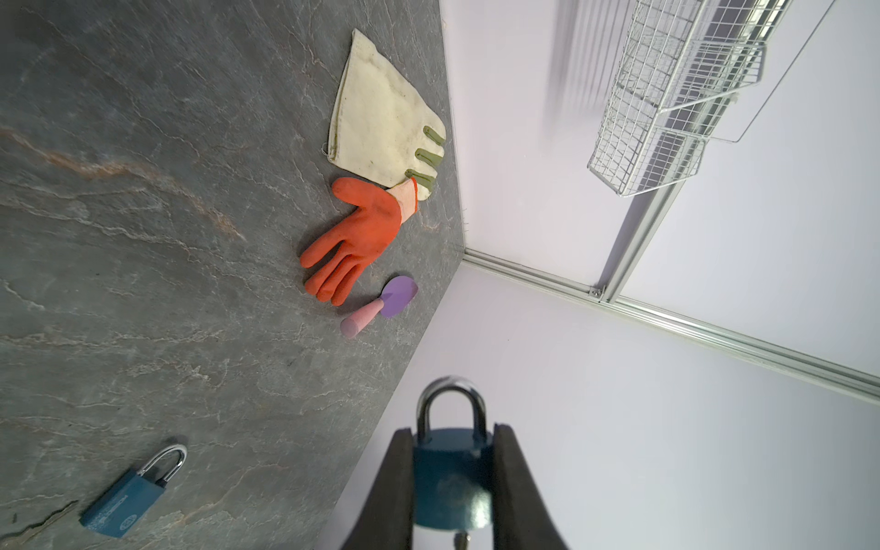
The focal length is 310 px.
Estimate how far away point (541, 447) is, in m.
0.648
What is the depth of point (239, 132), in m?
0.248
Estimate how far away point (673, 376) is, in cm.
70.2
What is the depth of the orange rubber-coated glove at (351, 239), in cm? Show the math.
Physical span ~ 15.1 cm
Endpoints: (324, 301), (375, 186)
Span in pixels = sqrt((375 - 324)**2 + (301 - 186)**2) = 126 px
Depth = focal length * physical span / span in pixels = 310 * 15.1 / 126 = 37.2 cm
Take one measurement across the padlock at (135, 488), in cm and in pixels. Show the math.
Physical span ~ 3.4 cm
Endpoints: (123, 475), (151, 504)
Span in pixels = sqrt((151 - 123)**2 + (504 - 475)**2) = 40 px
